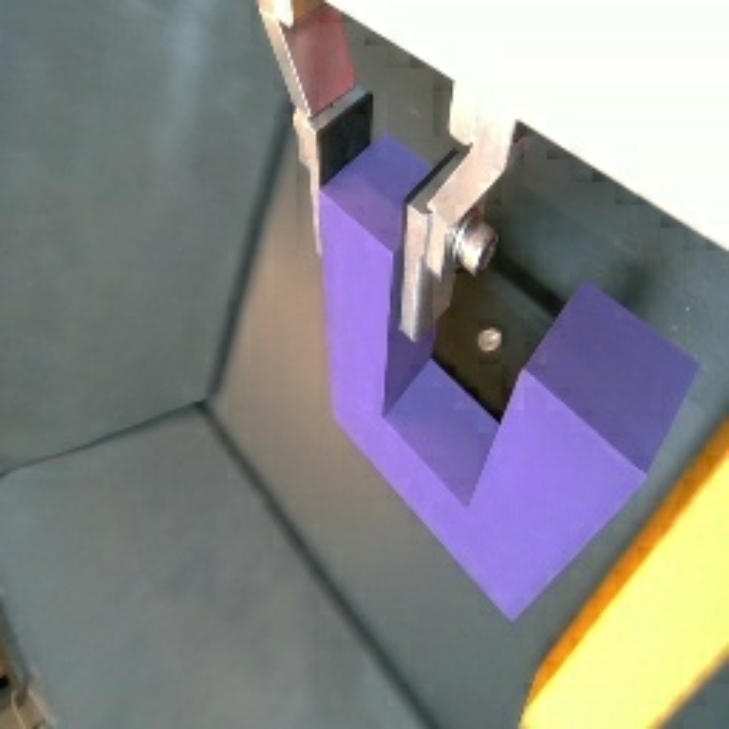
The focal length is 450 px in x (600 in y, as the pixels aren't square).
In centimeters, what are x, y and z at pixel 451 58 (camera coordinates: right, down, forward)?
(1.7, -4.1, 7.9)

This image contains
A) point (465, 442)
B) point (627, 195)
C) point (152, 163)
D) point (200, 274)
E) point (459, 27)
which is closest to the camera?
point (459, 27)

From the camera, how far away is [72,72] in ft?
0.986

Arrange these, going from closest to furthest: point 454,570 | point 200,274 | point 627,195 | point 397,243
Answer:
point 397,243, point 627,195, point 454,570, point 200,274

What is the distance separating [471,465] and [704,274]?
136 mm

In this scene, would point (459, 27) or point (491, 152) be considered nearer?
point (459, 27)

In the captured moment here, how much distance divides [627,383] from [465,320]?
160mm

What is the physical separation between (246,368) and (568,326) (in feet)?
1.029

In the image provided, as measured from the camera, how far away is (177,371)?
1.293ft

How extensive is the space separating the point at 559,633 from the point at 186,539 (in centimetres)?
29.1

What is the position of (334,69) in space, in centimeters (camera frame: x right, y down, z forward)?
(-0.6, -6.4, 12.7)

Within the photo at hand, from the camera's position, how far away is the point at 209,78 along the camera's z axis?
12.17 inches

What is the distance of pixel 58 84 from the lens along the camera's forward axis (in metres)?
0.302

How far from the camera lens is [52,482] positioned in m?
0.412

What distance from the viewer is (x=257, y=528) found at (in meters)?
0.376

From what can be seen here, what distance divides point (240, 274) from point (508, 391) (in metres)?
0.231

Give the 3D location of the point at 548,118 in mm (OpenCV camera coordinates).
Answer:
(31, -30, 71)

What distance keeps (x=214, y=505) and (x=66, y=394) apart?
0.504ft

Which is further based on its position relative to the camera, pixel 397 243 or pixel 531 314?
pixel 531 314

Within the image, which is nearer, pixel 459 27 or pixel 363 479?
pixel 459 27

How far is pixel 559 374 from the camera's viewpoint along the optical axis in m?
0.105

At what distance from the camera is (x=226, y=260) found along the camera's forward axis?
0.359m

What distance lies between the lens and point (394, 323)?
0.146 m
